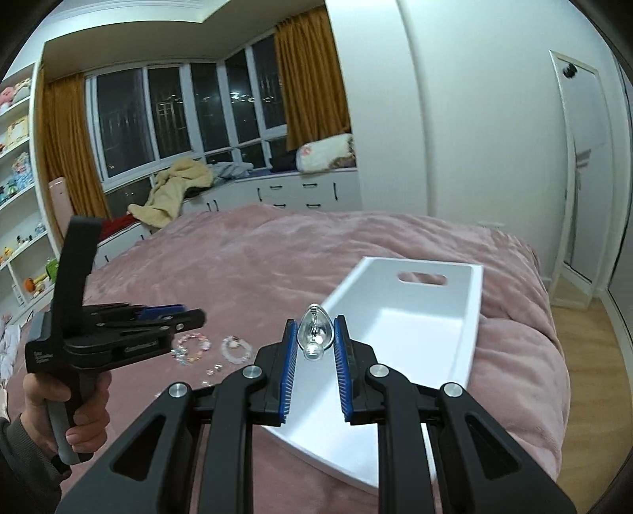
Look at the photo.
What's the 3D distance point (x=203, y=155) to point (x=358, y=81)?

216.9 cm

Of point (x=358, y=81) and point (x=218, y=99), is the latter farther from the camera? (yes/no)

yes

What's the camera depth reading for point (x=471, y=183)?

103.1 cm

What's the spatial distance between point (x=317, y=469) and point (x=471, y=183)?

132.6 cm

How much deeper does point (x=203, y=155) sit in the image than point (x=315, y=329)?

233.2 cm

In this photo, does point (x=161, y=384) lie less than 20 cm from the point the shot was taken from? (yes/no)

no

